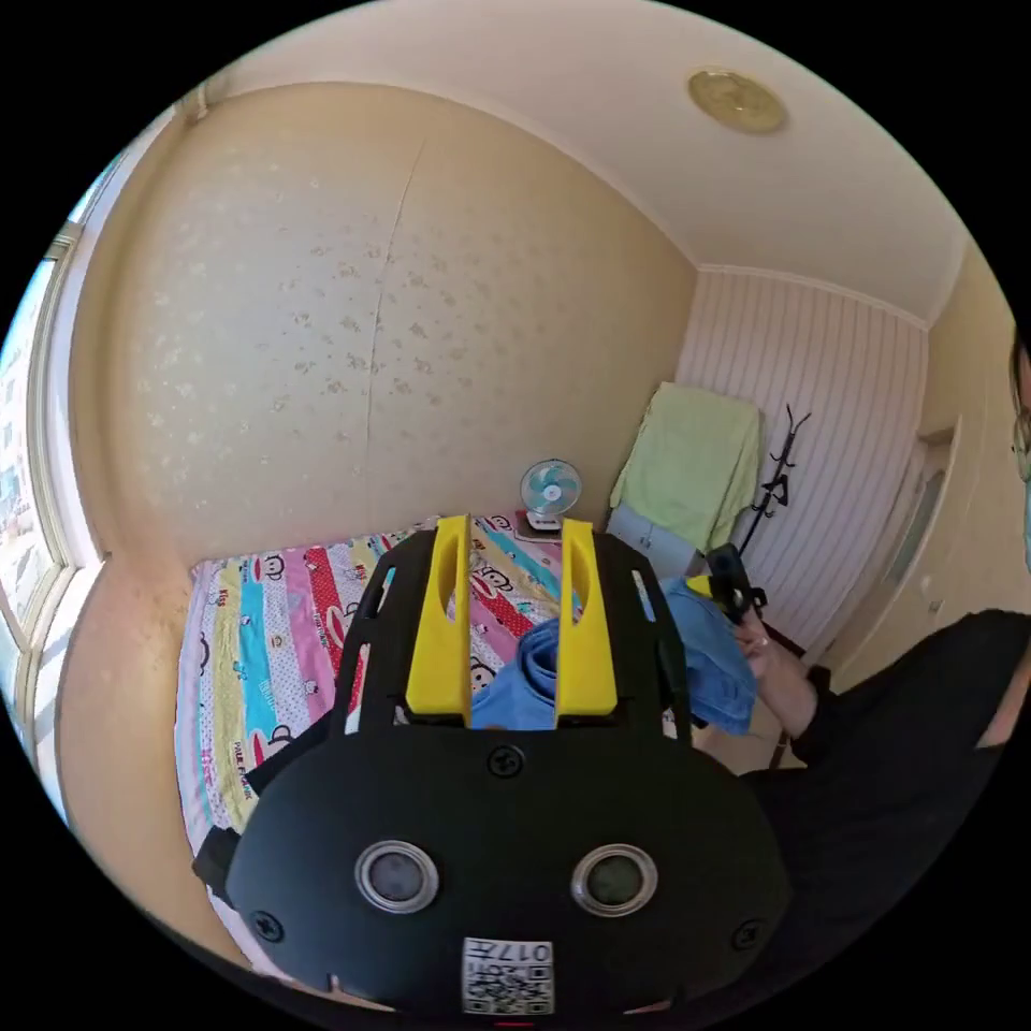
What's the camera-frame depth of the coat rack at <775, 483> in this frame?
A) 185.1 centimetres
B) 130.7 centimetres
A
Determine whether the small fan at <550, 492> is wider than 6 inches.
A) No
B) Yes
B
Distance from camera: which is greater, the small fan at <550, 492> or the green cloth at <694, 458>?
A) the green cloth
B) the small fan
A
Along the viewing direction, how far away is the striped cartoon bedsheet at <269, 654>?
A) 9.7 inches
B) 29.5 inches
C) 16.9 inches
B
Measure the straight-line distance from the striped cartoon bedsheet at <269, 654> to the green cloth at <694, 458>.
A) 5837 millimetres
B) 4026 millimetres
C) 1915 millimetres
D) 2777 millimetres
D
